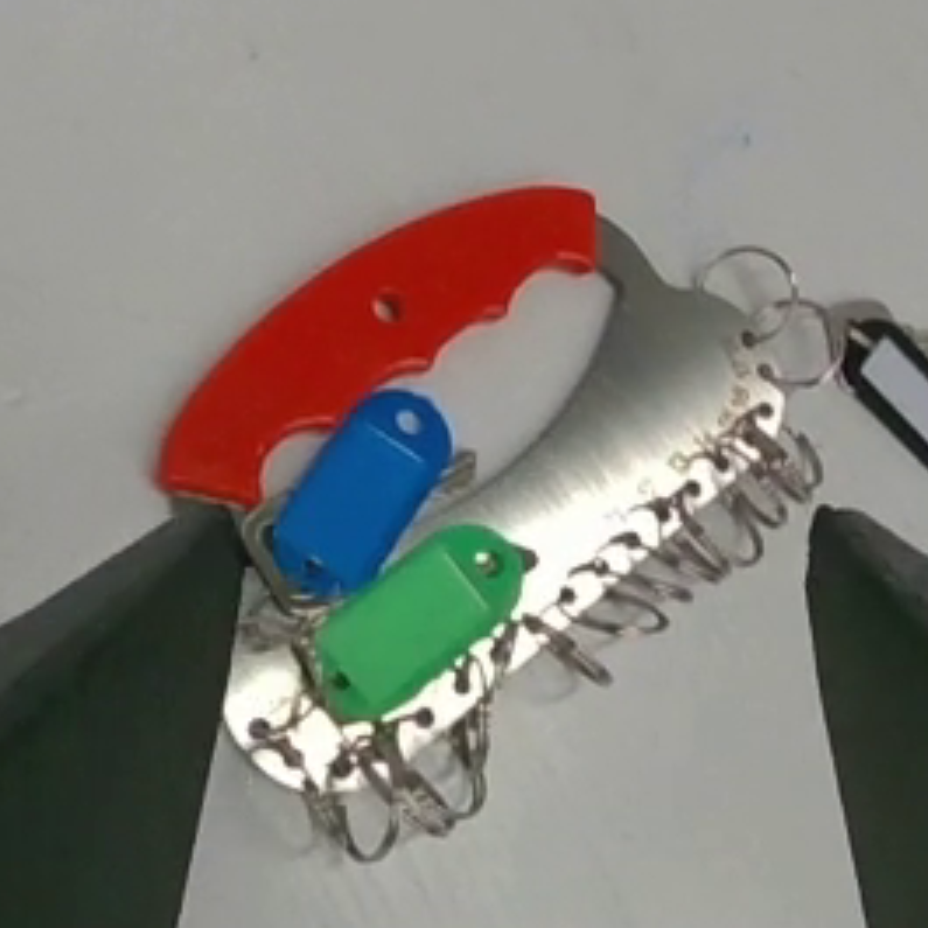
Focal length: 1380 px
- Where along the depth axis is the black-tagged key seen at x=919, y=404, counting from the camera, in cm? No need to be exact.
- The black-tagged key seen at x=919, y=404 has a depth from the camera of 34 cm.
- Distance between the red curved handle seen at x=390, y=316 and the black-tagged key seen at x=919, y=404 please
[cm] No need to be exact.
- Straight-line distance, the red curved handle seen at x=390, y=316 to the black-tagged key seen at x=919, y=404: 13 cm.
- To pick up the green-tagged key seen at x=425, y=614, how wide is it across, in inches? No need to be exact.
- From the image, the width of the green-tagged key seen at x=425, y=614 is estimated at 1 in.
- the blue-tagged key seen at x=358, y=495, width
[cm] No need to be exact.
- To fit around the blue-tagged key seen at x=358, y=495, the fingers should spread 2 cm.
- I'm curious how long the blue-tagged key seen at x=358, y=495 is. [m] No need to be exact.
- In real life, the blue-tagged key seen at x=358, y=495 is about 0.05 m long.
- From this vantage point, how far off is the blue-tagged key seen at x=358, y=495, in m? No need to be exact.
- From where the picture was taken, the blue-tagged key seen at x=358, y=495 is about 0.27 m away.
